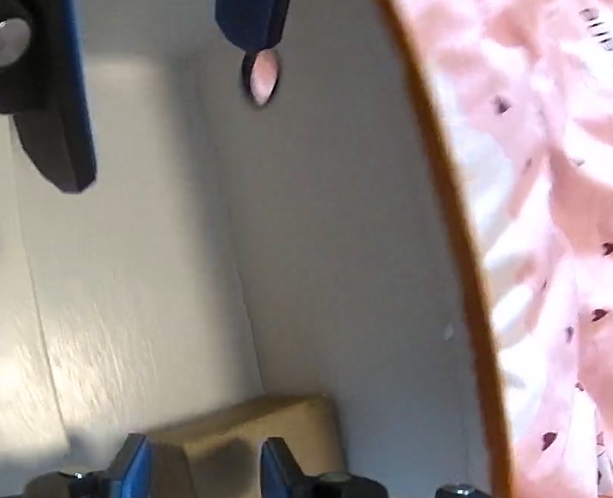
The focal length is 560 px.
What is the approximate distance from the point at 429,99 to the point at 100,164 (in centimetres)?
12.9

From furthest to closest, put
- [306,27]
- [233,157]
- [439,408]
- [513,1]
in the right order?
1. [513,1]
2. [233,157]
3. [306,27]
4. [439,408]

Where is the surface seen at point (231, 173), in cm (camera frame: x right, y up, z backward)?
(-3.1, 3.2, -23.8)

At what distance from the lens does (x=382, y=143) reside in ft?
0.574

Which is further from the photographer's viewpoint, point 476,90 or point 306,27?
point 476,90

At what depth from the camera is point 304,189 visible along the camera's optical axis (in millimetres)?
207

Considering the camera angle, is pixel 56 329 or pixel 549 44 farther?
pixel 549 44

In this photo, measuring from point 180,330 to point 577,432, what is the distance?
0.866 feet

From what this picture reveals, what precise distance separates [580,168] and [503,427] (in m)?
0.304

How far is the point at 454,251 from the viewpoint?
6.27 inches

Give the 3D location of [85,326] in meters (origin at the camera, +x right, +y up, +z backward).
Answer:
(-0.080, -0.028, -0.194)

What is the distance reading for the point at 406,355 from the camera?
0.177 metres

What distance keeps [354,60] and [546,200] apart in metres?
0.214

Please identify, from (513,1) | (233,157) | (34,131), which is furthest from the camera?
(513,1)

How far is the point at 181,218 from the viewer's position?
0.745ft

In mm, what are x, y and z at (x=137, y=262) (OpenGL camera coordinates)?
(-65, -5, -212)

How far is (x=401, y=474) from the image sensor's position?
182 mm

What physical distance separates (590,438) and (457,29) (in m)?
0.271

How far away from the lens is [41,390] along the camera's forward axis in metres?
0.178

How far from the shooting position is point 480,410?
0.155 metres

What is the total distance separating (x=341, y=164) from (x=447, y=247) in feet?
0.164

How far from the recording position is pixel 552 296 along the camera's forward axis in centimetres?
33.0
